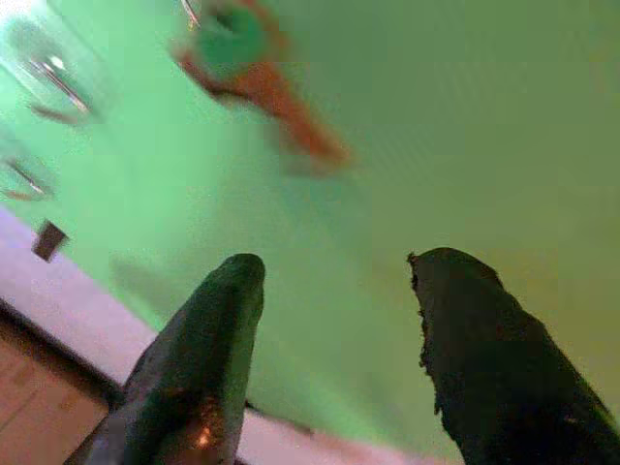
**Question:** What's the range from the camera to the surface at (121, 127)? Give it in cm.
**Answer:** About 17.9cm from the camera.

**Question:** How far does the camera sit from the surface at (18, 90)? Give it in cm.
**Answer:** Roughly 19.2cm from the viewpoint.

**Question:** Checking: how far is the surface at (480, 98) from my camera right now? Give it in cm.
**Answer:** I'd estimate 10.0cm.

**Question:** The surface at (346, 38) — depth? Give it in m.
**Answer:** Maybe 0.105m.

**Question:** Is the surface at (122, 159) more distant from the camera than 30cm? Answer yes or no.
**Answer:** No.

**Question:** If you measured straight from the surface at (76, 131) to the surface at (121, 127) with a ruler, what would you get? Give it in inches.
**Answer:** Approximately 1.4in.

